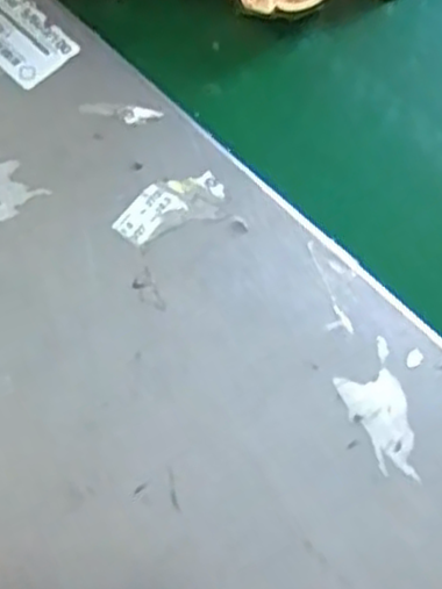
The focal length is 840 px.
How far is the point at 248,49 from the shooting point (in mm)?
407

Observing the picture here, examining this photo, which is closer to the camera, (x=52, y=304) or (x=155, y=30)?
(x=52, y=304)

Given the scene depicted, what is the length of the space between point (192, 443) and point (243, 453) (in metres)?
0.019

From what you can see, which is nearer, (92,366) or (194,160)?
(92,366)

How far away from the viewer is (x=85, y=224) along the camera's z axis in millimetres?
337

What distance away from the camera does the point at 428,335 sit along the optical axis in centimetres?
33.8

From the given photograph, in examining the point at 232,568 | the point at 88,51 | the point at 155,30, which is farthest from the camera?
the point at 155,30

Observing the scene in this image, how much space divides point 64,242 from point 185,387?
77 millimetres

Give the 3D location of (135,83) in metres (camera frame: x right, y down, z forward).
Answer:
(-0.037, -0.089, 0.363)

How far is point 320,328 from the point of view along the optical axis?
1.072 feet

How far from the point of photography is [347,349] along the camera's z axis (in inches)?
12.84

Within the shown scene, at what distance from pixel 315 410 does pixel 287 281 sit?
5.3 cm

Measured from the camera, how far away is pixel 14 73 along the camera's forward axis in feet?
1.178

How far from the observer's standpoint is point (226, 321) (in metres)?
0.326

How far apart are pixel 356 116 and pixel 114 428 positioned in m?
0.190

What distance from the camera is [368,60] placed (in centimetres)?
41.1

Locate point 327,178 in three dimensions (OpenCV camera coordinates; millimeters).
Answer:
(48, -52, 387)

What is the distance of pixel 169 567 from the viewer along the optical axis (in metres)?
0.290

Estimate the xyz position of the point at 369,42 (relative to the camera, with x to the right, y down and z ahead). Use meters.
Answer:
(0.070, -0.119, 0.415)

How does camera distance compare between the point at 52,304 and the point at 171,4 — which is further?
the point at 171,4

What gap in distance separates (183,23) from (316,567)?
0.256 metres

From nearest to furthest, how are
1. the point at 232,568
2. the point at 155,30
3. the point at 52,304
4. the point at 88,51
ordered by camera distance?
the point at 232,568 < the point at 52,304 < the point at 88,51 < the point at 155,30

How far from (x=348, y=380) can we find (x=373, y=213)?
94mm
